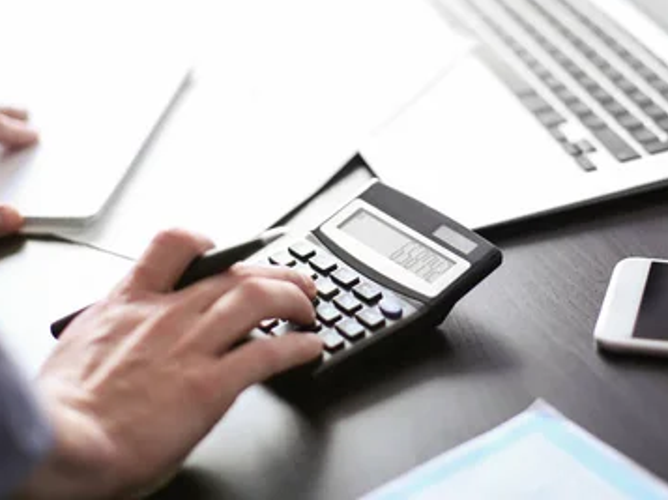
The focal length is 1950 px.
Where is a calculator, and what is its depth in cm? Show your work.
Location: (378, 274)
Edges: (251, 334), (479, 236)
Size in pixels = √((479 - 251)² + (334 - 236)²) = 248 px
Actual size ≈ 11.2 cm
Depth = focal length × actual size / size in pixels = 1950 × 11.2 / 248 = 88.1 cm
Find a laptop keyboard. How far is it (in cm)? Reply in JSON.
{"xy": [584, 73], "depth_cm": 103.1}
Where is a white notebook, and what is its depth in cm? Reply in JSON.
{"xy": [68, 126], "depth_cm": 101.1}
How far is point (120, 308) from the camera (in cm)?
84.5
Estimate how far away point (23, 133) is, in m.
0.994
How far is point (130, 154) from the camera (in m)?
0.981
